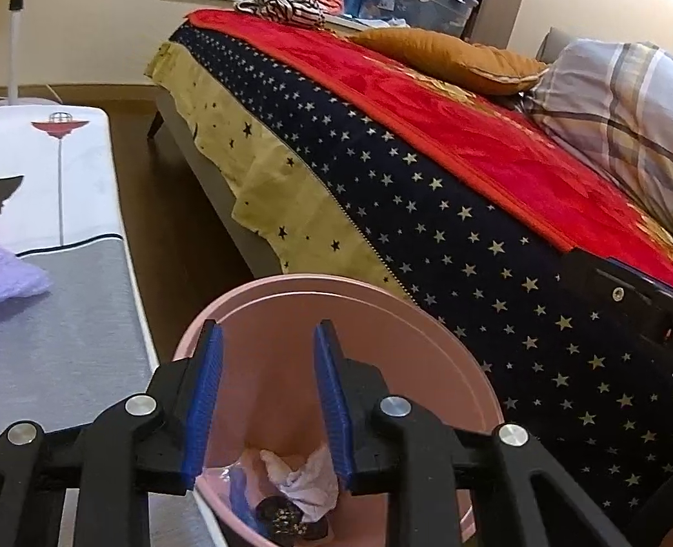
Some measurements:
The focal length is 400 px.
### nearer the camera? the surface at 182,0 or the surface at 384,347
The surface at 384,347.

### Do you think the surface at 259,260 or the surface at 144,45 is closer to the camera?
The surface at 259,260.

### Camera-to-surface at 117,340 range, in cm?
21.7 cm.

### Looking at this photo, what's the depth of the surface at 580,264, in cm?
15.2 cm.

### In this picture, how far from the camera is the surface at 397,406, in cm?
8.1 cm.

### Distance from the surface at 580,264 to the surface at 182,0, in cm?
162.4 cm.

